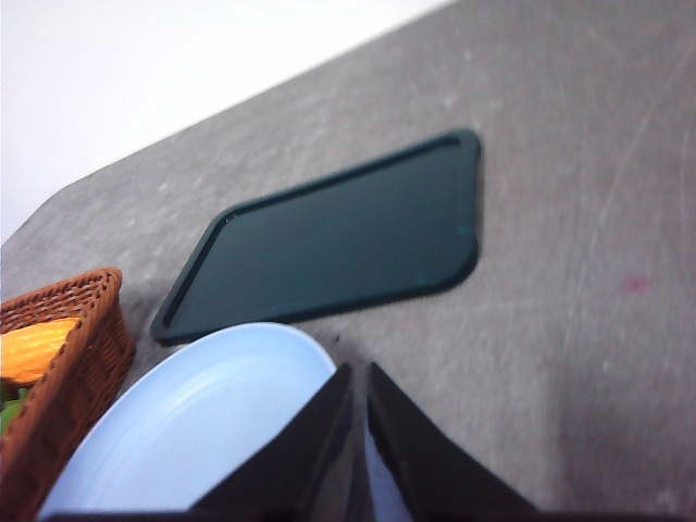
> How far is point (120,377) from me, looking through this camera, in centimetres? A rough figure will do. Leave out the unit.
37
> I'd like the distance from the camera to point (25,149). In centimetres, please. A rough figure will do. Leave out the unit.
92
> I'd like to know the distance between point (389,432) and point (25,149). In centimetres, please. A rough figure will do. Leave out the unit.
107
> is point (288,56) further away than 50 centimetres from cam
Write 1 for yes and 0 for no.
1
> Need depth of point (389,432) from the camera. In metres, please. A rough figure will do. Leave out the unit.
0.09
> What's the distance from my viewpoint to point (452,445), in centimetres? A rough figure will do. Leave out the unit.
8
